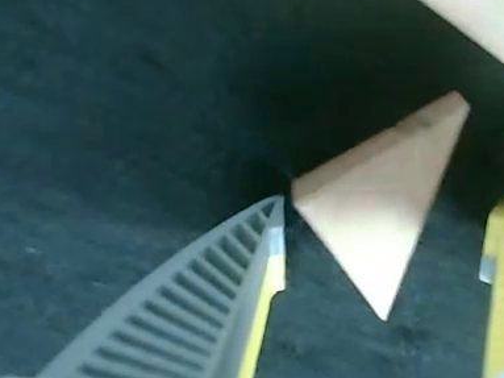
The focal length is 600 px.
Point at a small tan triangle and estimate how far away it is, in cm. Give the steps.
Pixel: (379, 202)
Edge pixels: (318, 166), (430, 210)
Size in the image = sqrt((430 - 318)^2 + (210 - 166)^2) = 120 px
Real size: about 2.5 cm
Distance = focal length * real size / size in the image = 600 * 2.5 / 120 = 12.5 cm
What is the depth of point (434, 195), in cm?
12.1
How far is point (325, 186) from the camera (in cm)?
11.6
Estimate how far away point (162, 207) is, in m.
0.12
